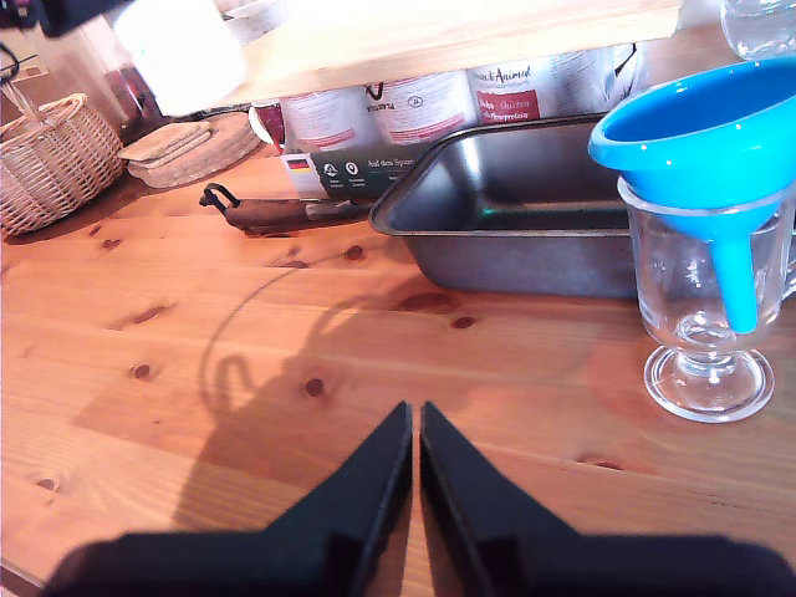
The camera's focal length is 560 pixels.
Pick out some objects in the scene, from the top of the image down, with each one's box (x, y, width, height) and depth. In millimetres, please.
1. wooden board: [219, 0, 461, 104], 441 mm
2. blue plastic funnel: [588, 57, 208, 276], 178 mm
3. wicker basket: [0, 85, 124, 151], 767 mm
4. dark metal loaf pan: [371, 114, 265, 183], 457 mm
5. black cardboard box: [281, 143, 148, 56], 540 mm
6. clear glass mug: [618, 179, 178, 244], 266 mm
7. wooden board: [0, 179, 796, 418], 432 mm
8. brown wooden handle: [224, 199, 86, 30], 573 mm

